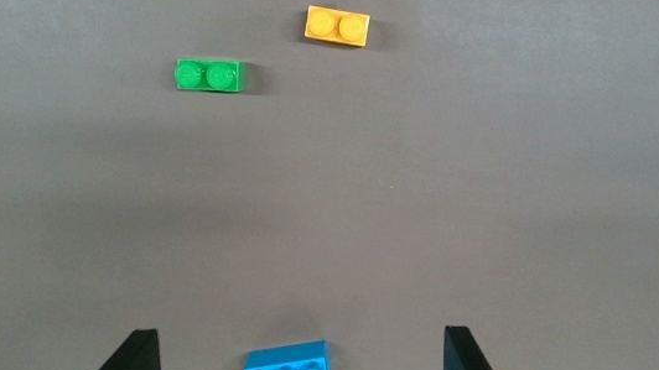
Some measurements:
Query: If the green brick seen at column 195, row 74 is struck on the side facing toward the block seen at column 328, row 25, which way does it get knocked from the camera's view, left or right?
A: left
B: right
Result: A
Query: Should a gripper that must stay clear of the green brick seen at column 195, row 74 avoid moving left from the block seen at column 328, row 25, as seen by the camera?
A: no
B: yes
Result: B
